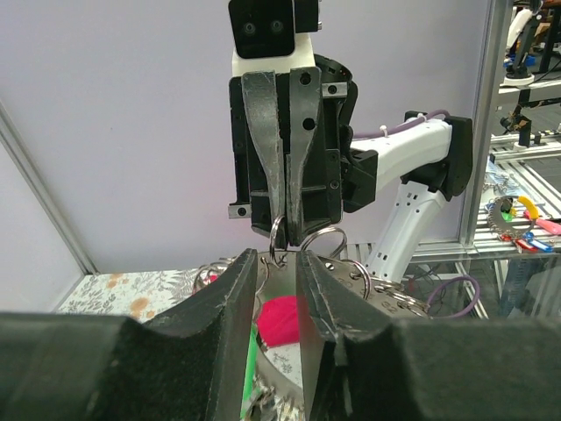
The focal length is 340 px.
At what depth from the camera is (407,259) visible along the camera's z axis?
521mm

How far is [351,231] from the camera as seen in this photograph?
864 millimetres

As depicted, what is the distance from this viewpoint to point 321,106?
0.21 m

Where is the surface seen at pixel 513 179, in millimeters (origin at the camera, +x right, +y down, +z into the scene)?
(687, -107, 1004)

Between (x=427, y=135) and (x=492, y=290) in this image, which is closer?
(x=427, y=135)

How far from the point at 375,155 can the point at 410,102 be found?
15.14 inches

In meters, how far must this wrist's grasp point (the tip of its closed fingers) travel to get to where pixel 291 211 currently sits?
0.02

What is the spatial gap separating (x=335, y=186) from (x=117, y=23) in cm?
65.3

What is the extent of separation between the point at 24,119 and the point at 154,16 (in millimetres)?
405

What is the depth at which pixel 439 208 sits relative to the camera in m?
0.52

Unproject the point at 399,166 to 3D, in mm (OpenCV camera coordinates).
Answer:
(148, -62, 431)

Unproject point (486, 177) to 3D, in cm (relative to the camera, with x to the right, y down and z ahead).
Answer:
(62.3, -11.5, 103.4)

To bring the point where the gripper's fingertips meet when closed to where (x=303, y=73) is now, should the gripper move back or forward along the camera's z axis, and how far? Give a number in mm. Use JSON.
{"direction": "forward", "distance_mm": 62}

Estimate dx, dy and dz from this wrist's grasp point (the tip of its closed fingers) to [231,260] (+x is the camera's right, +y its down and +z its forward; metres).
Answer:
(-0.130, 0.099, 0.743)

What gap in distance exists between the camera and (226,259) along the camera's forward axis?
0.92m

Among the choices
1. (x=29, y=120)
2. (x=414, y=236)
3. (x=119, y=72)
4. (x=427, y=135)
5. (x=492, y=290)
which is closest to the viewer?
(x=427, y=135)

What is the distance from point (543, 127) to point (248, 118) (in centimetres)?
133.6

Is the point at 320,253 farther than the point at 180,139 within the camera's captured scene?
Yes

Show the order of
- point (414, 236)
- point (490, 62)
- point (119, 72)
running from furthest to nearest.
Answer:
1. point (119, 72)
2. point (490, 62)
3. point (414, 236)

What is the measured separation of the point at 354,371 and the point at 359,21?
0.69 m

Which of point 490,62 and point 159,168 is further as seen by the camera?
point 159,168

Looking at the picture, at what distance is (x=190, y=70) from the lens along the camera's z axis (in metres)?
0.69

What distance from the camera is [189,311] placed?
0.08 metres

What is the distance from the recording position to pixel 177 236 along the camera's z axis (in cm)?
90.9

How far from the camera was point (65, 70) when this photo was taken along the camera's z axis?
0.71 meters

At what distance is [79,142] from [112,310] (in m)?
0.41

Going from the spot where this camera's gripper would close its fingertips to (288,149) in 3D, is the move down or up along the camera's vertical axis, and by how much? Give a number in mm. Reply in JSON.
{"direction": "up", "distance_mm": 56}
